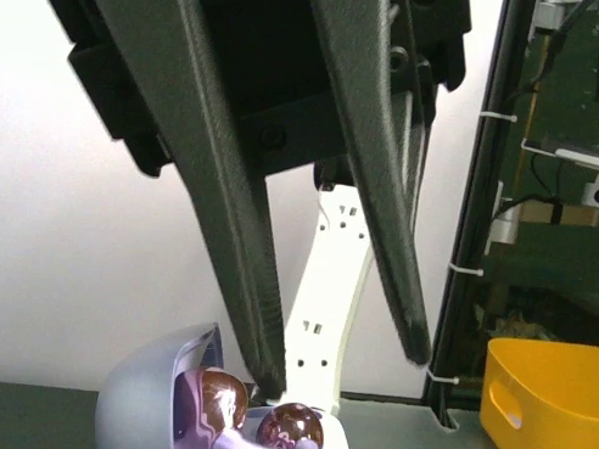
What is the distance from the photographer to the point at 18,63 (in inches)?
24.23

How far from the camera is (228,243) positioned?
98 millimetres

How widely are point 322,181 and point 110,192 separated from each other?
1.040ft

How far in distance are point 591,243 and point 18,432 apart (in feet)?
9.045

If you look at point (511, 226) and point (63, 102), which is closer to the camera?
point (63, 102)

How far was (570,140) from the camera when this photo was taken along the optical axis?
25.12 inches

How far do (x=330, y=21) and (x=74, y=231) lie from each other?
0.642 metres

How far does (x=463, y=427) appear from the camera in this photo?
71.8 cm

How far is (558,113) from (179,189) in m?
2.316

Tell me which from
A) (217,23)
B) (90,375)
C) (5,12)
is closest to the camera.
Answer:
(217,23)

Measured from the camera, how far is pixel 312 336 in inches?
16.61

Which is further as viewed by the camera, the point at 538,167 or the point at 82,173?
the point at 538,167

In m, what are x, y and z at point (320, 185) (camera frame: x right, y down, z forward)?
(0.018, -0.035, 0.479)

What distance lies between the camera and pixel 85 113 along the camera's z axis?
63.6 centimetres

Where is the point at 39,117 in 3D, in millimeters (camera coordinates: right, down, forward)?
(-316, -130, 630)

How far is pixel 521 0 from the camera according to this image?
660mm

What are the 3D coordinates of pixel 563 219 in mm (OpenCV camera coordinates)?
(372, -7, 761)

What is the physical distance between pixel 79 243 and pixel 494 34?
0.590 meters

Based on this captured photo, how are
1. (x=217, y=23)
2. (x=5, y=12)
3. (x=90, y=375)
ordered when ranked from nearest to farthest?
(x=217, y=23), (x=5, y=12), (x=90, y=375)

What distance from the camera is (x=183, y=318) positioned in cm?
70.0

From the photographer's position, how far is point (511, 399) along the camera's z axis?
629 mm

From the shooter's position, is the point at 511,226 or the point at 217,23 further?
the point at 511,226

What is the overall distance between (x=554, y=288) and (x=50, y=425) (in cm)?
268.1
